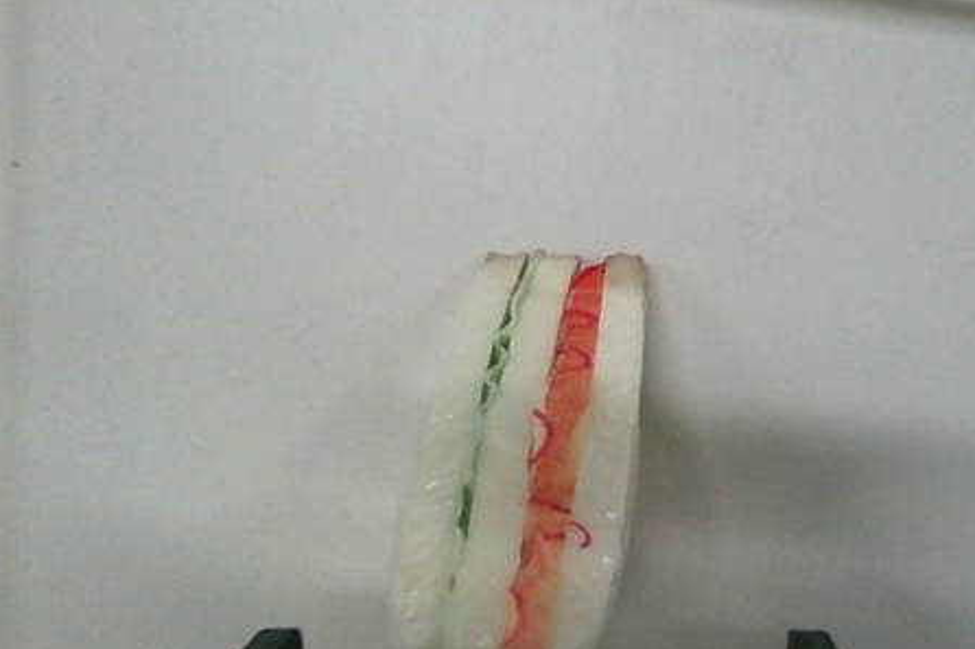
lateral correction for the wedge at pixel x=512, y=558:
left
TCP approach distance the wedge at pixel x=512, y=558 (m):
0.02
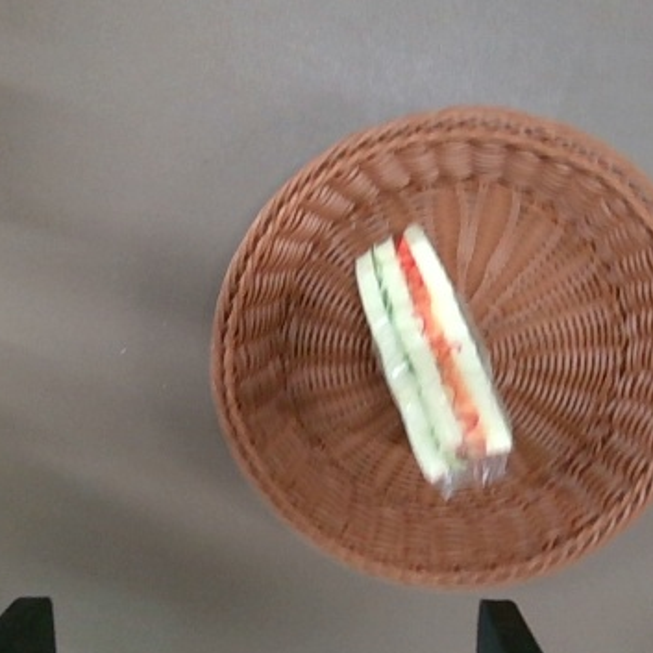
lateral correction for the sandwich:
right
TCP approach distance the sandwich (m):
0.22
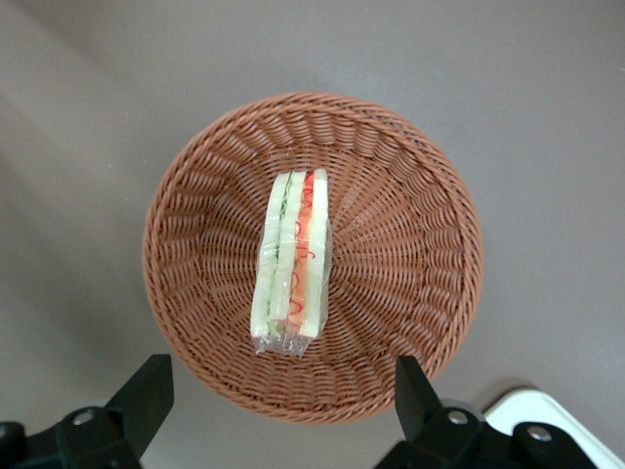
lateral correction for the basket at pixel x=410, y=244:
right
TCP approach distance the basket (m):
0.20
